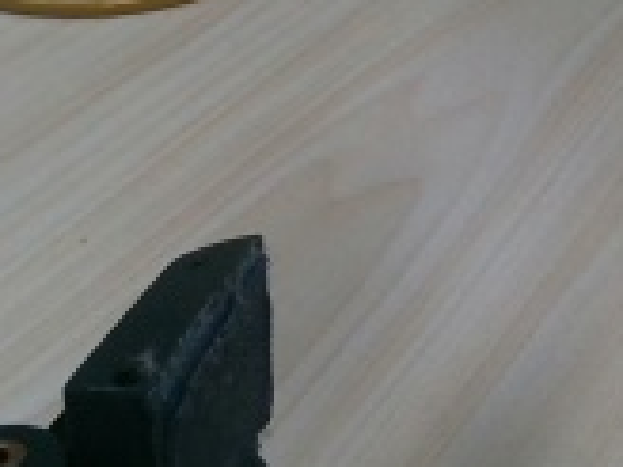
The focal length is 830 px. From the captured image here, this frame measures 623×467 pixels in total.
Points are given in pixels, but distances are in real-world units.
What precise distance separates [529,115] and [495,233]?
0.044 metres

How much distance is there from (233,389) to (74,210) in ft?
0.444

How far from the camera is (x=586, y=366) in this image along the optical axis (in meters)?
0.184

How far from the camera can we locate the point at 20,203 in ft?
0.703

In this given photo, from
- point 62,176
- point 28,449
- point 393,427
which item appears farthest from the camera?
point 62,176

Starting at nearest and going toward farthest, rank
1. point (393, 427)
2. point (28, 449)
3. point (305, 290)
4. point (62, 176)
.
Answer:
point (28, 449), point (393, 427), point (305, 290), point (62, 176)

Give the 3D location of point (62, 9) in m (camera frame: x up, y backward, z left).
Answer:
(0.064, -0.251, 0.070)

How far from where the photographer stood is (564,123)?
0.227 m

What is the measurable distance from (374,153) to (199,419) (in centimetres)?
15.2

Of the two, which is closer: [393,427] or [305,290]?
[393,427]

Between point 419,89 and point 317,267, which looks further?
point 419,89

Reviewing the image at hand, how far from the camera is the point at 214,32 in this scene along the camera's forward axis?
0.817 ft

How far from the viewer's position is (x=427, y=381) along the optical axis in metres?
0.184

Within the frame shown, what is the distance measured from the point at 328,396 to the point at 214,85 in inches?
3.88

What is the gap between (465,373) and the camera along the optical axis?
0.604ft

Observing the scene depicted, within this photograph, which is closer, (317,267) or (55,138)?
(317,267)

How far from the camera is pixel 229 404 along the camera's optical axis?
0.283 feet

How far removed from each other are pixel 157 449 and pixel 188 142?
0.529ft

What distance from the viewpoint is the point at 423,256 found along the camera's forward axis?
0.665ft

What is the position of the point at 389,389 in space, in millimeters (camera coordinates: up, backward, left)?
(-35, -183, -18)

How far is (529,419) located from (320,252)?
0.210ft

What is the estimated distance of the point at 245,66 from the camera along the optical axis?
24.1 centimetres

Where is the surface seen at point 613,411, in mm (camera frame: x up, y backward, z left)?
(-40, -177, -68)
